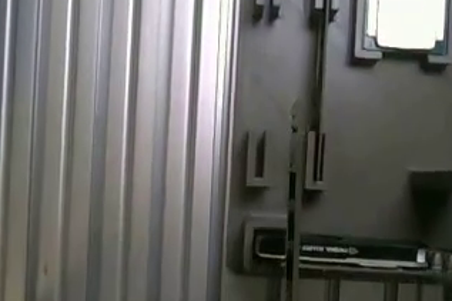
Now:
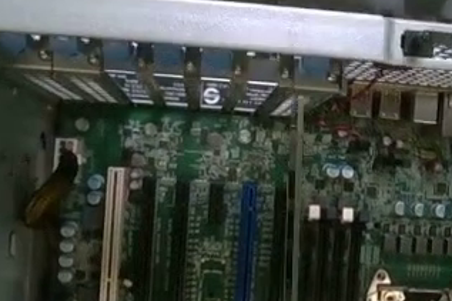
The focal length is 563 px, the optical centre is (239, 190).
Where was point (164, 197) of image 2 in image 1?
out of view
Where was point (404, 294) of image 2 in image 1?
out of view
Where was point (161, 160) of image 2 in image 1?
out of view
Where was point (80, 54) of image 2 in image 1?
out of view
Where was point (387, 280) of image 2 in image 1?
out of view
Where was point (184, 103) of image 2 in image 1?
out of view
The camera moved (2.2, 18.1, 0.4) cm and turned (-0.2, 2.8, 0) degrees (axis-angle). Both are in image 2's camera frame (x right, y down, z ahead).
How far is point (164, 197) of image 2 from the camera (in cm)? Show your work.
Same point in image 1: out of view, so can't triangulate
Estimated depth ~ 35.0 cm
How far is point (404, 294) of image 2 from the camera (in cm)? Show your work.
Same point in image 1: out of view, so can't triangulate
Estimated depth ~ 36.2 cm
